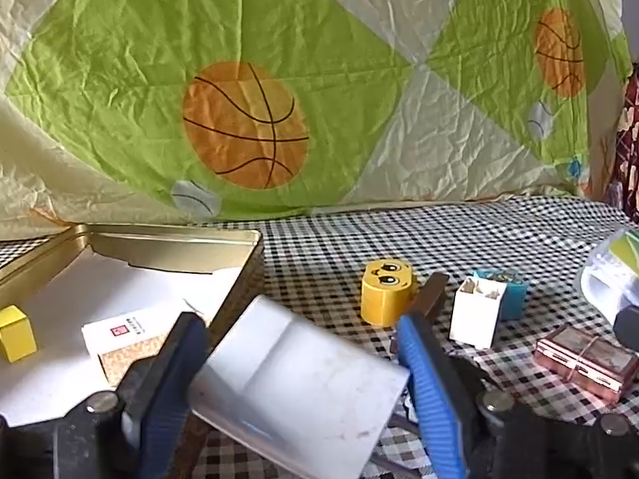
Of the yellow cube at (11,332) and the yellow cylinder at (386,292), the one nearer the lens is the yellow cube.
Of the checked desk at (449,226) and the white box at (477,311), the one nearer the lens is the white box.
Of the pink case at (589,359) and the white block at (306,390), the one nearer the lens is the white block.
To fit around the yellow cylinder at (386,292), the fingers should spread 4.0 centimetres.
In camera coordinates, the small carton at (129,338) has a depth of 22.5 centimetres.
